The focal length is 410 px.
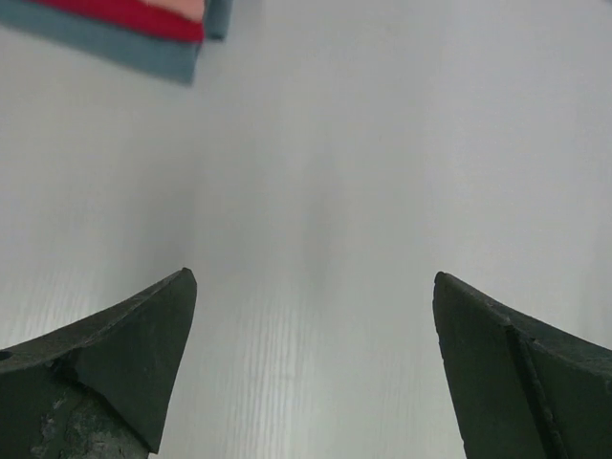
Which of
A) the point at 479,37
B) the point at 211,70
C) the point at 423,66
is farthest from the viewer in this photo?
the point at 479,37

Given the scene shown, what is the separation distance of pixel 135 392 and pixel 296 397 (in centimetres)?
23.1

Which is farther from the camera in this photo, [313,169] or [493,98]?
[493,98]

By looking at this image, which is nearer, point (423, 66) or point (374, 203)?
point (374, 203)

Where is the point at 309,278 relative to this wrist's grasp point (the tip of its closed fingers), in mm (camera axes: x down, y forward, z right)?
(20, 180, 0)

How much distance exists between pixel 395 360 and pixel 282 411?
0.347 feet

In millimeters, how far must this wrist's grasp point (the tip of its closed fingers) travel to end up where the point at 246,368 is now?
177

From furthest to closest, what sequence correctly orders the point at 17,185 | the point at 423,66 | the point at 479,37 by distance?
the point at 479,37, the point at 423,66, the point at 17,185

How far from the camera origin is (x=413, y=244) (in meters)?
0.374

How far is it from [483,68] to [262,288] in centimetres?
34.5

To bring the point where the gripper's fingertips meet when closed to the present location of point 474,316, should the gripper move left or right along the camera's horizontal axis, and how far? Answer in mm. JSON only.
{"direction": "right", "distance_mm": 43}

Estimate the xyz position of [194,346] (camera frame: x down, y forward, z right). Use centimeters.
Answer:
(8.2, 28.9, -7.8)

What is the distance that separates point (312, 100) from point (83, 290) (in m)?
0.230

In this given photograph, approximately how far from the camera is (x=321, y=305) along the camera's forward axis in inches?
12.98

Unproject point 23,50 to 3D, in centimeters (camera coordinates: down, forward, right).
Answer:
(-11.9, 27.7, -18.8)

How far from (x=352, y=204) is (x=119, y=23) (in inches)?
8.63

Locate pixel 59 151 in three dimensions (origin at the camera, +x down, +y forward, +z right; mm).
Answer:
(-52, 277, -163)

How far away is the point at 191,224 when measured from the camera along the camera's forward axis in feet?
0.990

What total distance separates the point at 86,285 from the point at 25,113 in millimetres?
120

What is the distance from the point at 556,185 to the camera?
1.523ft

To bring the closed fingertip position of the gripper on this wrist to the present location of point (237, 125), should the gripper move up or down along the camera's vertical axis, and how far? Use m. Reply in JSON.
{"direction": "up", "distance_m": 0.101}

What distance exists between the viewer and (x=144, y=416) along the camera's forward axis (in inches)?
4.13

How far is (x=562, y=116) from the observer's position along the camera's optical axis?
490 mm

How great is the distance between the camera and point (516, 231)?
1.402 feet

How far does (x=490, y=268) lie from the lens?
1.328ft

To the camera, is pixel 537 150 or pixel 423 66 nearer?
pixel 423 66

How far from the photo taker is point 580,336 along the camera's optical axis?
0.441 meters
